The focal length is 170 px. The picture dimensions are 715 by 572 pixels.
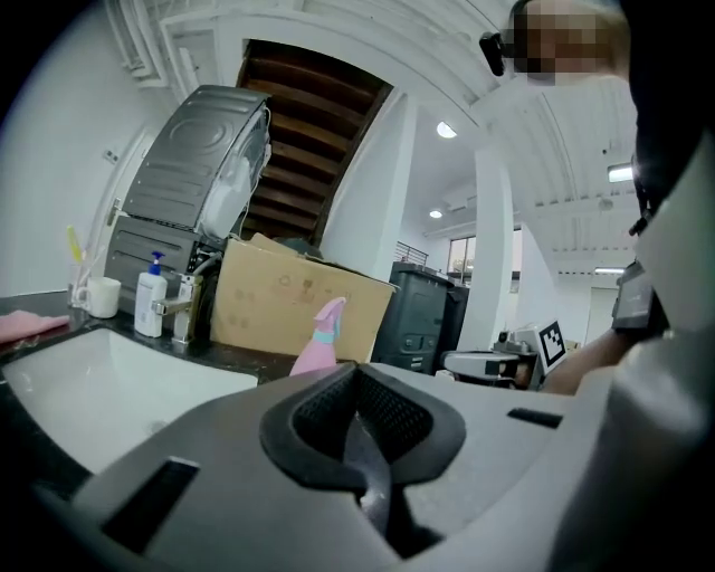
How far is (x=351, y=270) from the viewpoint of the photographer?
491 mm

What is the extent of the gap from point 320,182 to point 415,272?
158.3 cm

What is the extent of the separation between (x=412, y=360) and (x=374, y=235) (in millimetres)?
828

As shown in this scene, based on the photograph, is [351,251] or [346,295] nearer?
[346,295]

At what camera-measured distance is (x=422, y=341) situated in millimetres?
1065

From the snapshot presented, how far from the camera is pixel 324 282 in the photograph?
1.512 feet

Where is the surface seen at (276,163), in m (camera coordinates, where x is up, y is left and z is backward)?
(1.349, 0.897, -1.536)

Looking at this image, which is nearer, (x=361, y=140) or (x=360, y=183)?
(x=360, y=183)

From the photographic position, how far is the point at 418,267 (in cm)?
101.9

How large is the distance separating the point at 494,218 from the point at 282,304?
1.521 meters

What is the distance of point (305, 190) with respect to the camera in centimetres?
179.7

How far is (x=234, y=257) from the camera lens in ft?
1.222

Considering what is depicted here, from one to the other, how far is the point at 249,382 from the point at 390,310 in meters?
0.904

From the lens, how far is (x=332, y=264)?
47.3 cm

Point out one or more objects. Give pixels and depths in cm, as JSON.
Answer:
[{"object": "spray bottle", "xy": [320, 337], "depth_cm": 23.9}]

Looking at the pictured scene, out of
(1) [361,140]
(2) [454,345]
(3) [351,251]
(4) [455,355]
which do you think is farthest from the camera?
(1) [361,140]

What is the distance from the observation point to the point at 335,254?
155.4 cm

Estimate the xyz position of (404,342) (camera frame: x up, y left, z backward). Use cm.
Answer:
(-36.4, -30.0, -100.3)
